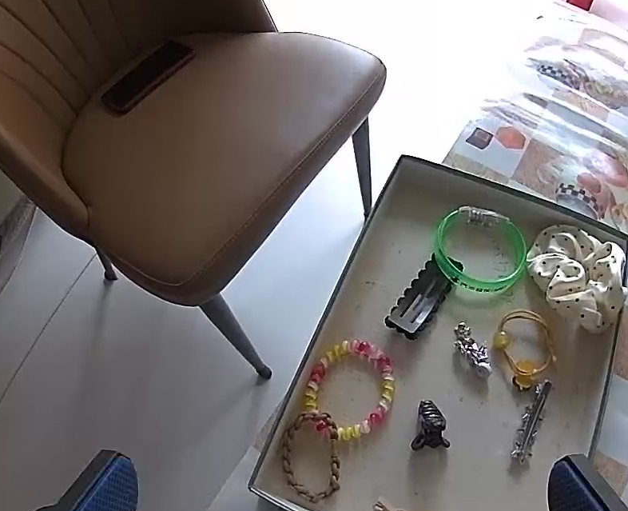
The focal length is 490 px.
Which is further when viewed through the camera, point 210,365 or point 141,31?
point 210,365

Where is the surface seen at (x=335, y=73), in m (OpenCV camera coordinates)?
(0.030, -0.275, 0.710)

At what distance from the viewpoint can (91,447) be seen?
919mm

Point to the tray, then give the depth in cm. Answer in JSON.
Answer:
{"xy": [602, 355], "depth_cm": 33.4}

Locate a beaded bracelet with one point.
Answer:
(349, 386)

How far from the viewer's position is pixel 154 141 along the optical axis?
679 millimetres

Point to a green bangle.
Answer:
(479,253)

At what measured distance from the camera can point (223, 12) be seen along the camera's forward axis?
2.521ft

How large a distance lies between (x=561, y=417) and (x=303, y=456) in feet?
0.634

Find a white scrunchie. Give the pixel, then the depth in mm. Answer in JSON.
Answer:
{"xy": [578, 275], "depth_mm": 331}

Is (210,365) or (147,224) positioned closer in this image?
(147,224)

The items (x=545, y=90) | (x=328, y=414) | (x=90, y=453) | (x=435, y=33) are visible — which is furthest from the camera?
(x=435, y=33)

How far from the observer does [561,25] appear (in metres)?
0.542

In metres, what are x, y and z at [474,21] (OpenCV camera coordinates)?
(0.513, -0.791, 1.448)

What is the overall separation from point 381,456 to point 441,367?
0.259 feet

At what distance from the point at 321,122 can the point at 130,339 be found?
0.662 m

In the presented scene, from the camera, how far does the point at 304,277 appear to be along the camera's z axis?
1.056 meters

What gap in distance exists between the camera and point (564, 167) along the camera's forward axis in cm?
43.3

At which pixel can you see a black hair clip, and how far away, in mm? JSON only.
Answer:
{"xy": [419, 307], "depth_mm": 364}

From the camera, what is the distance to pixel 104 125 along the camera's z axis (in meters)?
0.720

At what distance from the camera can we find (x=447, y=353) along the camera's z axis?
13.85 inches

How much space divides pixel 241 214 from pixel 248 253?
50mm
